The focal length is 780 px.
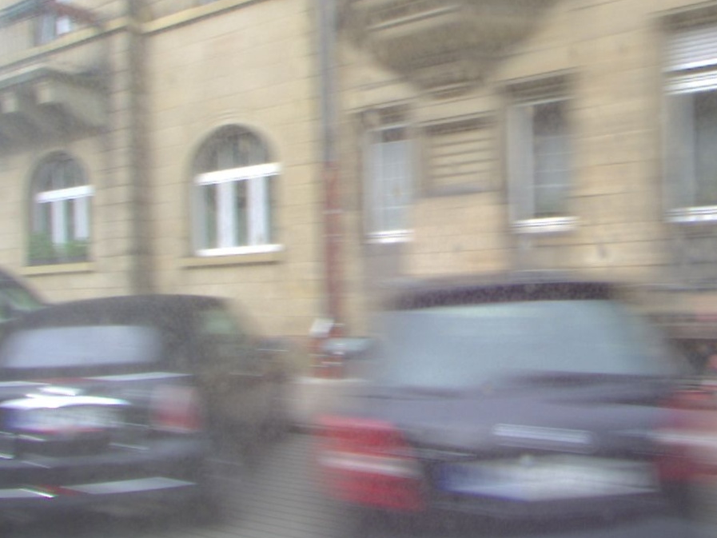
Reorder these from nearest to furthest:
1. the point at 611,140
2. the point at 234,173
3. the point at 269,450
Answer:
the point at 269,450
the point at 611,140
the point at 234,173

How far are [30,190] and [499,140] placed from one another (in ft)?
31.7

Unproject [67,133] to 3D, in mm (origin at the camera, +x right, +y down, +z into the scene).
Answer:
(-4875, -2204, 14280)

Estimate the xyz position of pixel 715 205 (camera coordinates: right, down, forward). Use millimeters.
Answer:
(4004, -695, 8425)

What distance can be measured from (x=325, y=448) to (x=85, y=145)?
29.5ft

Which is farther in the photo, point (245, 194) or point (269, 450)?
point (245, 194)

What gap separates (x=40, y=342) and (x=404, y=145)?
6519mm

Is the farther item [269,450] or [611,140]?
[611,140]

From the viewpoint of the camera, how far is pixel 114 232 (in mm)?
13582

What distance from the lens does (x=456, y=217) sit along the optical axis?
32.1 feet

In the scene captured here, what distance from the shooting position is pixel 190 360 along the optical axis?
5044mm

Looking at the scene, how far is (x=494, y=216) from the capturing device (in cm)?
940

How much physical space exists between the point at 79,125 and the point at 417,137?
6830 millimetres

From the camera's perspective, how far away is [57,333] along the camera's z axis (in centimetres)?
519

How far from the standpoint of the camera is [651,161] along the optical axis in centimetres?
818

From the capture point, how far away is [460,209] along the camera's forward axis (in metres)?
9.74

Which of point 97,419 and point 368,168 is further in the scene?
point 368,168

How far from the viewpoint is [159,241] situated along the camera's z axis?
1349 cm

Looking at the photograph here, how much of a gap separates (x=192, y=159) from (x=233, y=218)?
1.17 m

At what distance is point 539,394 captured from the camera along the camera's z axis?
108 inches

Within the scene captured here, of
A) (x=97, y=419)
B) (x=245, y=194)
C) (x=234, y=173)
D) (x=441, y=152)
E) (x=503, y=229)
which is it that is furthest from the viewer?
(x=245, y=194)

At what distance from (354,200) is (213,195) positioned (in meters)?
3.52

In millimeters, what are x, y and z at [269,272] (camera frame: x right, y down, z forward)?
(-1269, 61, 11841)
